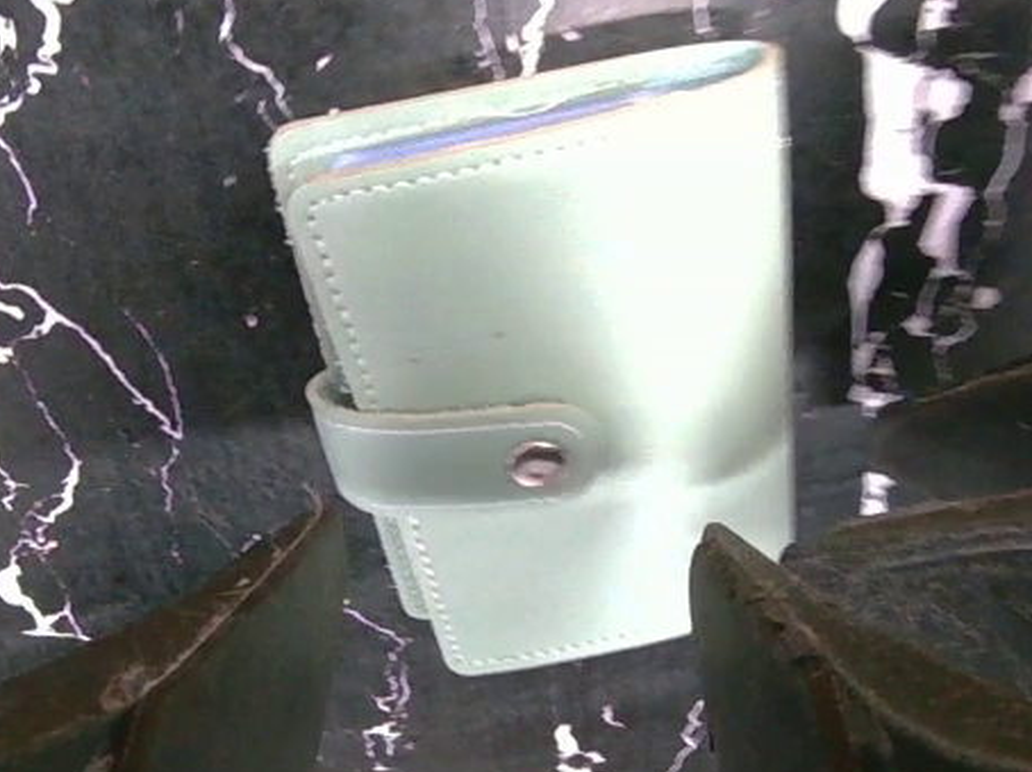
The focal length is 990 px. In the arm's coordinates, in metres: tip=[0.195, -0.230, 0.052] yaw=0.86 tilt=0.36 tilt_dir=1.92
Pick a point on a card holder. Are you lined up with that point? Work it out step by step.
Card holder: at (539, 221)
Going straight down, the gripper lands at: (497, 484)
Error right in the picture ≈ 0.007 m
Error up in the picture ≈ 0.042 m
Picture right, in the arm's axes = (cos(yaw), sin(yaw)) = (cos(0.86), sin(0.86)) = (0.652, 0.758)
Picture up, in the arm's axes = (-sin(yaw), cos(yaw)) = (-0.758, 0.652)
Move = error right × picture right + error up × picture up = 0.007 × (0.652, 0.758) + 0.042 × (-0.758, 0.652) = (-0.027, 0.033) m
Target = tip + move = (0.195, -0.230) + (-0.027, 0.033) = (0.168, -0.197) m
Distance to move = √((-0.027)² + 0.033²) = 0.043 m
Lined up (within 0.02 m)? 0.043 ≥ 0.02, so no
